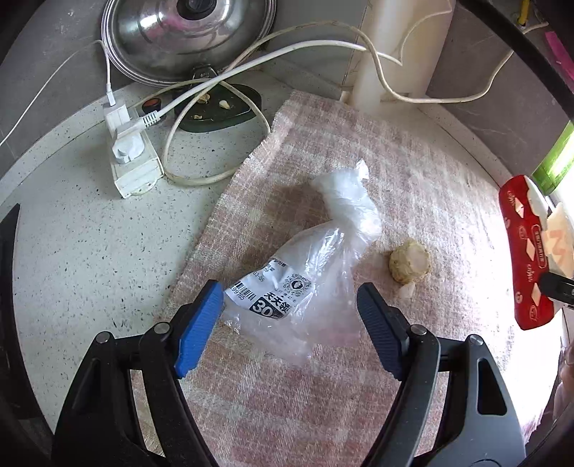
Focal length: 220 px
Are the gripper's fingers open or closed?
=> Open, with a gap between them
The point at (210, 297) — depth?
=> Around 93 millimetres.
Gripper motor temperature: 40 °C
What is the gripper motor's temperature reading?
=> The gripper motor's temperature reads 40 °C.
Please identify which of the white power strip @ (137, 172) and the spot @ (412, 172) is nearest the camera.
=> The white power strip is the nearer one.
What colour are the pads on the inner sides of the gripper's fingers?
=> The pads on the gripper's fingers are blue.
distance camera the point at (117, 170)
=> I'd say 172 millimetres.
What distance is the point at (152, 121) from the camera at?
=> That's 177 millimetres.
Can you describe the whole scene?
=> A gripper reaches over a speckled countertop partly covered by a pinkish-beige cloth, where a see-through plastic bag with a printed label lies beside a small tan, lumpy object. Behind them are a white power strip with cables and a round, shiny metal lid-like object against the wall. A red wrapped item is at the right edge.
